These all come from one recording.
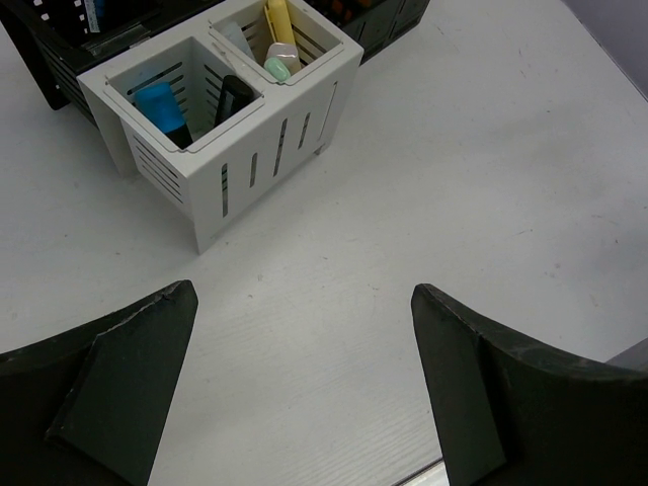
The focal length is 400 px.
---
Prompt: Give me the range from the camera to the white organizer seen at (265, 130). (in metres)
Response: Roughly 0.288 metres.

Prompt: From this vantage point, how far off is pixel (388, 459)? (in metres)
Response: 0.328 metres from the camera.

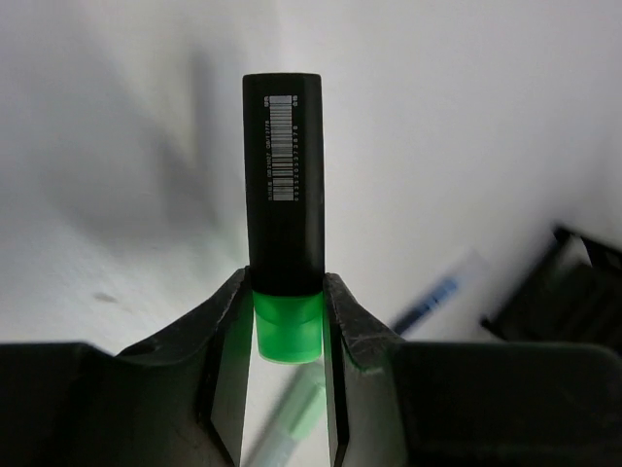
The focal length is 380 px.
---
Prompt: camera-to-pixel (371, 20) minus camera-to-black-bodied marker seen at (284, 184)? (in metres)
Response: Around 0.048 metres deeper.

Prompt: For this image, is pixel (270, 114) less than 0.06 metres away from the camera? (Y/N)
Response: N

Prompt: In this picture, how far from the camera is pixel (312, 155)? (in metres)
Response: The camera is 0.121 metres from pixel (312, 155).

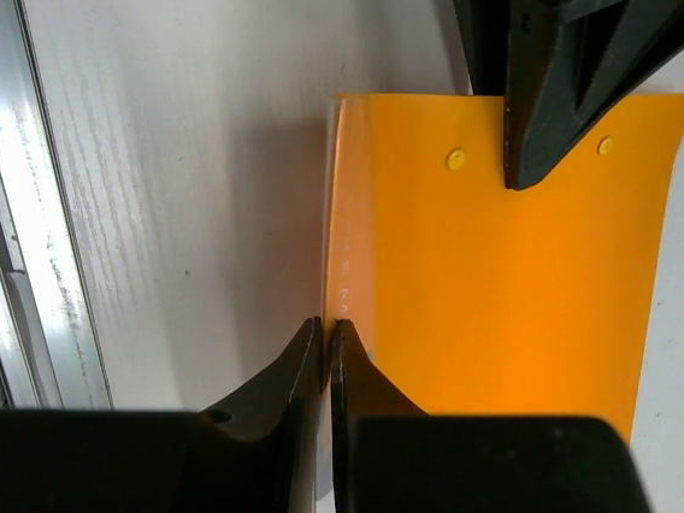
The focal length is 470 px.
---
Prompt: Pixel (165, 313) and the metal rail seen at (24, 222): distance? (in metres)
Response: Close to 0.064 metres.

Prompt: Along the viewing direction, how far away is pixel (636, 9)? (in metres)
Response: Estimated at 0.134 metres.

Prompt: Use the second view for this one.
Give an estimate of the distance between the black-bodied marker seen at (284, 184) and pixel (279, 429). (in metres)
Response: It comes to 0.176 metres.

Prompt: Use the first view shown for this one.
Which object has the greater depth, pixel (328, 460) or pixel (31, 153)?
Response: The more distant is pixel (31, 153).

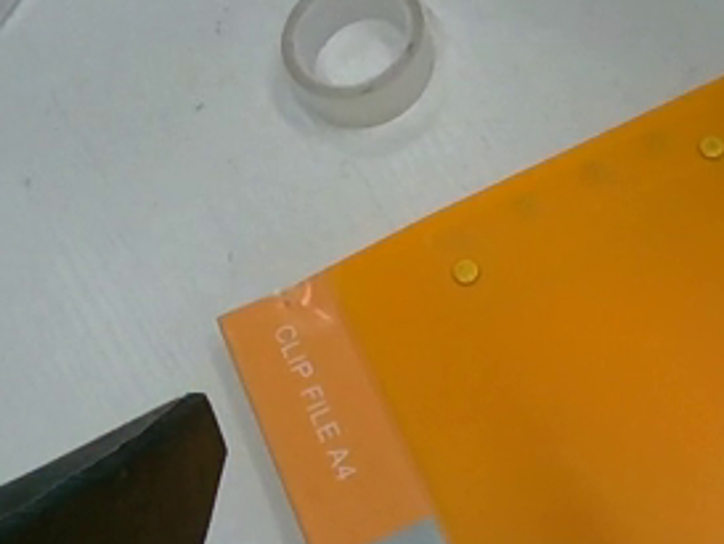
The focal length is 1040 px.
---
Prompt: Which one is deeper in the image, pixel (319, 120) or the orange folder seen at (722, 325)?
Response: It's pixel (319, 120).

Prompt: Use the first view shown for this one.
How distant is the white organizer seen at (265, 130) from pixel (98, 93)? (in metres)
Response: 0.111 metres

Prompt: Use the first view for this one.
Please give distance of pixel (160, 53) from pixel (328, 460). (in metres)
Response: That's roughly 0.336 metres.

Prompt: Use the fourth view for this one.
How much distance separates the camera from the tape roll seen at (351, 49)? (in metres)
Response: That's 0.378 metres.

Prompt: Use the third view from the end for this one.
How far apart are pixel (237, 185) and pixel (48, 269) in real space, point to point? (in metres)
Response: Approximately 0.079 metres.

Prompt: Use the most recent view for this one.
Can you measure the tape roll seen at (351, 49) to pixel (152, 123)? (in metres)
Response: Around 0.075 metres.

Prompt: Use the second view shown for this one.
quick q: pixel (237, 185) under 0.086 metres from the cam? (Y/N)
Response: N

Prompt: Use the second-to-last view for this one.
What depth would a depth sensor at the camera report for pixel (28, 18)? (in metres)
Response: Estimated at 0.172 metres.

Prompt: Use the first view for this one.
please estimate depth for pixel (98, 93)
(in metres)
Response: Around 0.259 metres.

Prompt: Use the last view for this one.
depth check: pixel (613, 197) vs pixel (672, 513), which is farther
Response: It's pixel (613, 197).

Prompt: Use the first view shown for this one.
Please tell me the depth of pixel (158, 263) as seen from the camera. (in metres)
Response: It's about 0.352 metres away.

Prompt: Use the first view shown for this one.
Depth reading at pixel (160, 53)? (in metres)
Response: Its depth is about 0.282 metres.

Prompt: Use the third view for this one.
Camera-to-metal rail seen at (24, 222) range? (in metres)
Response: It's about 0.186 metres away.

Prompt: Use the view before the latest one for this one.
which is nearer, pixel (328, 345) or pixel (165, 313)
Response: Pixel (328, 345).

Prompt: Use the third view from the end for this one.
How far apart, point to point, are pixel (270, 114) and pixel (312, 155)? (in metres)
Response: I'd say 0.018 metres.

